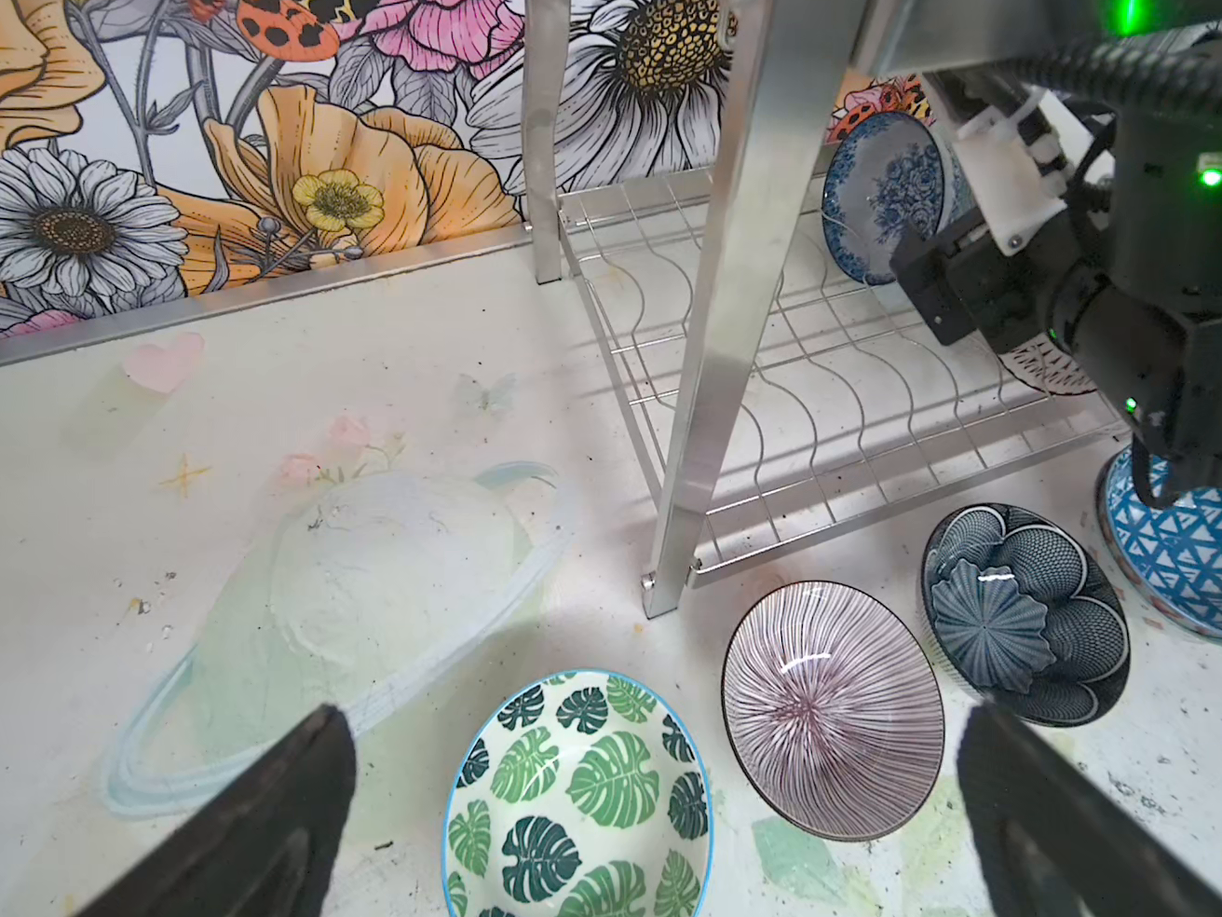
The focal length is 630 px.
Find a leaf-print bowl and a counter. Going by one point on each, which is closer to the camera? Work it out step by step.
Leaf-print bowl: at (577, 817), depth ≈ 32.5 cm
Counter: at (33, 528), depth ≈ 38.5 cm
Depths: 32.5 < 38.5
Closer: leaf-print bowl
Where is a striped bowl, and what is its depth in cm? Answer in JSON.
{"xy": [835, 713], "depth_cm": 35.4}
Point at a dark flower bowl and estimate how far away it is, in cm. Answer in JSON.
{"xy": [1029, 615], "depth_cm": 38.5}
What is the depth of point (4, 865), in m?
0.304
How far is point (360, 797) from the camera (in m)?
0.329
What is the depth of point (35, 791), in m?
0.319
